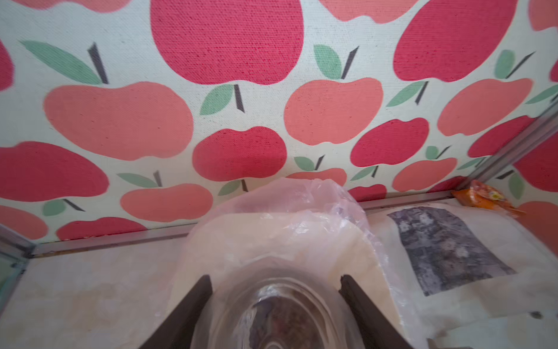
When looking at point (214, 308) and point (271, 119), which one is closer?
point (214, 308)

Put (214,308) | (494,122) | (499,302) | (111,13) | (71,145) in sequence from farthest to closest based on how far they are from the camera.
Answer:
(494,122) → (499,302) → (71,145) → (111,13) → (214,308)

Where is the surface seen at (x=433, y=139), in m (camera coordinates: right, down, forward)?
(0.369, -0.078, 0.475)

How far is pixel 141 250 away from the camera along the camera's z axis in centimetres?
44.5

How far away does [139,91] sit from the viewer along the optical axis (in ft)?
0.885

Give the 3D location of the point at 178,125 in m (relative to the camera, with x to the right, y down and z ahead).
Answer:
(-0.163, -0.075, 0.319)

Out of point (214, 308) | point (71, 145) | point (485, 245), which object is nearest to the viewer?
point (214, 308)

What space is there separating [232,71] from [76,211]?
0.426 metres

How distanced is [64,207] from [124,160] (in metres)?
0.185

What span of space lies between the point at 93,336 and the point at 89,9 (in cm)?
47.4

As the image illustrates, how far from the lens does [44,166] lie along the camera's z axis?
31.7cm

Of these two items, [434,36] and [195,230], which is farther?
[434,36]

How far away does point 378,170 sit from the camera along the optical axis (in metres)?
0.520

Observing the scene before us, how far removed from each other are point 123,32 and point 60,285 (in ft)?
1.548

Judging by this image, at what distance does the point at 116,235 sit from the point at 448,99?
78.2cm

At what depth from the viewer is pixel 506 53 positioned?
1.129ft

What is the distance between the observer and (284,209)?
0.228 metres

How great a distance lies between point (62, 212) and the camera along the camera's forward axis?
0.399 meters

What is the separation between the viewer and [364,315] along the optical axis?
0.230 ft

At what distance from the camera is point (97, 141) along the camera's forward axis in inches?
12.10

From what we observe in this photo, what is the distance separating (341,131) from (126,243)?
0.536 meters

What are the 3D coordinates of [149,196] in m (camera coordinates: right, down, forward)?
(-0.274, 0.042, 0.416)

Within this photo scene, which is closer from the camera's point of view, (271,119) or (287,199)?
(287,199)
